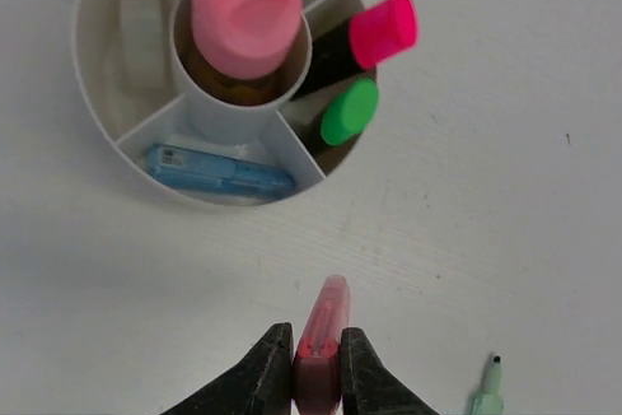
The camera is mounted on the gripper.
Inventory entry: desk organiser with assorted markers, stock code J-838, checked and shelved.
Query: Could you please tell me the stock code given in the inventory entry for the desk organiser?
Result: The stock code for the desk organiser is J-838.
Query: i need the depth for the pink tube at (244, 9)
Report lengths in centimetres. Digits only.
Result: 18.0
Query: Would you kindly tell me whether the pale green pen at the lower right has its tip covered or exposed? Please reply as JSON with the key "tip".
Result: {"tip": "exposed"}
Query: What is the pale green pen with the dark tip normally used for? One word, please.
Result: Drawing
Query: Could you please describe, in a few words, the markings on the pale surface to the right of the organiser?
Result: A few small dark specks
